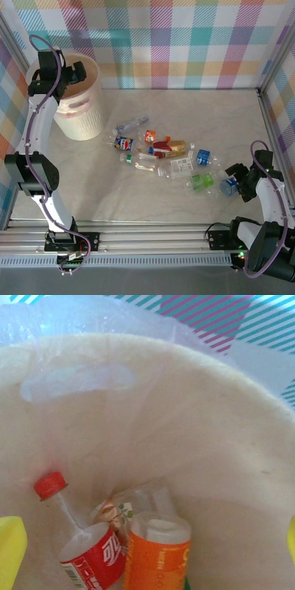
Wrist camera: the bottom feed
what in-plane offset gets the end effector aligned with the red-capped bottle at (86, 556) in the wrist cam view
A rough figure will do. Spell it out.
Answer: seven centimetres to the left; fifteen centimetres down
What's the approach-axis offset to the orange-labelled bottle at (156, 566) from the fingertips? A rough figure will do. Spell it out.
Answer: eight centimetres
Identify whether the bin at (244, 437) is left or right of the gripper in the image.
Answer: right
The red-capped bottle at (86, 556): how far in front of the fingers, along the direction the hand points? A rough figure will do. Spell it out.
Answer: eleven centimetres
